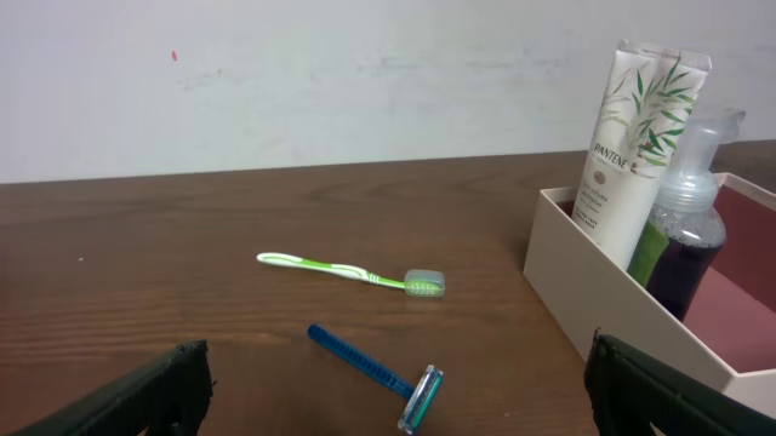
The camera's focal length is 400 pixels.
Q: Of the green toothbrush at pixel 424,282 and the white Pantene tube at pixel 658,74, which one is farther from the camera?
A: The green toothbrush
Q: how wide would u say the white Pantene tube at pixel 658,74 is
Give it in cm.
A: 5.2cm
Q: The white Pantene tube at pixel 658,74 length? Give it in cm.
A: 12.6cm
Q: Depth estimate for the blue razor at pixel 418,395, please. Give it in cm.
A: 25.8cm
